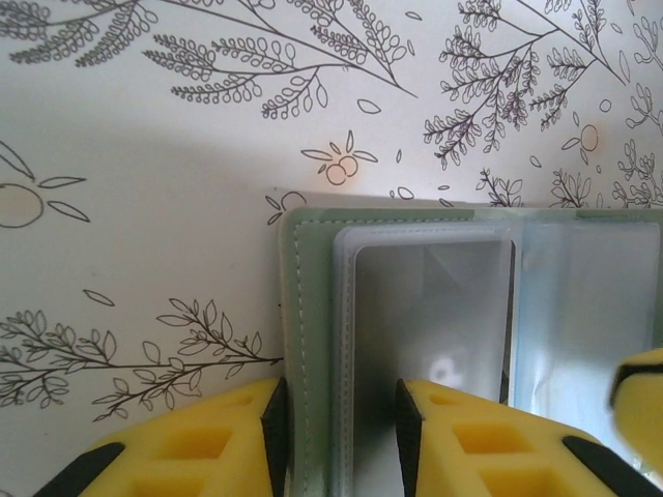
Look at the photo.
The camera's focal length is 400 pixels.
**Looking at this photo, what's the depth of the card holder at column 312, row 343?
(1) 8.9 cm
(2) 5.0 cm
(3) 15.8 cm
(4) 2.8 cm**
(1)

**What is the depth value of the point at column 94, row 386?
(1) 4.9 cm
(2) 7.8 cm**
(2)

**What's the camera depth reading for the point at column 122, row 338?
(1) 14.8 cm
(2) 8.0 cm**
(2)

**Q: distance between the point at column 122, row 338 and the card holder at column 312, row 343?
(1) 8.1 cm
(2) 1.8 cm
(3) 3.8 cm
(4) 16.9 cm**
(3)

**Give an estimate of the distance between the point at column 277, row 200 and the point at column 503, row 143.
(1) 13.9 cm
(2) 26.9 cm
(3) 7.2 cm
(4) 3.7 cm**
(3)

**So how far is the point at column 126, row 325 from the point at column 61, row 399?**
1.7 cm.

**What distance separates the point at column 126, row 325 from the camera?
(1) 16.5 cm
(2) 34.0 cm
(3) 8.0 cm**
(3)

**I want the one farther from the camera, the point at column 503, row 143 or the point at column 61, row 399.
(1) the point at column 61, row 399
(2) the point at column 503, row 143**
(2)

